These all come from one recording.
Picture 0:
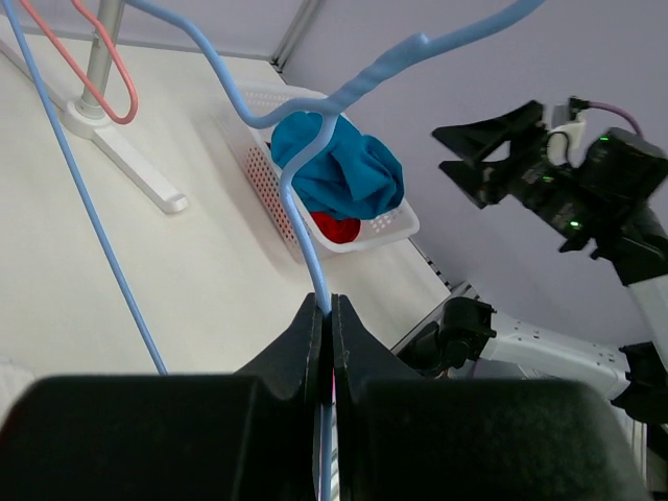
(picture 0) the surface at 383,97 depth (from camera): 92.1 cm
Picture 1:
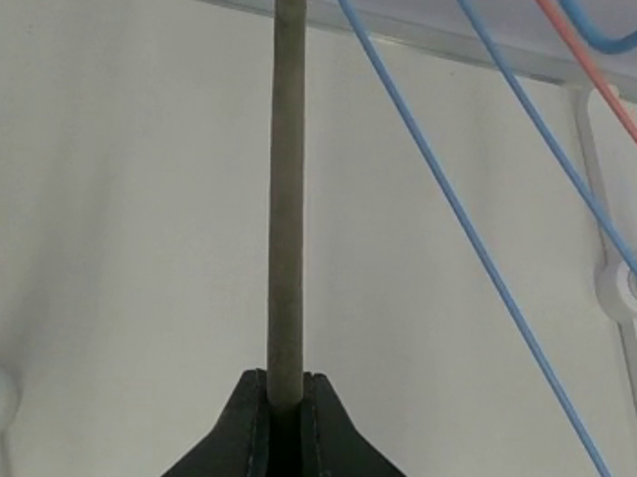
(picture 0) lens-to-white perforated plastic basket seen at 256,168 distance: 66.5 cm
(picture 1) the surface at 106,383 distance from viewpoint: 49.4 cm
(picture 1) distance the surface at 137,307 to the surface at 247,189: 12.9 cm
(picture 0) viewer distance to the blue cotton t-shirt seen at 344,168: 60.2 cm
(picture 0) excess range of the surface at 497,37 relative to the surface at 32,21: 12.6 cm
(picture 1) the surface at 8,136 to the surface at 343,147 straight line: 26.5 cm
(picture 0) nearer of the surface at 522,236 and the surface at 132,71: the surface at 132,71
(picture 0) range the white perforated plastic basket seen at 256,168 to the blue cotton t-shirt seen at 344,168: 15.8 cm
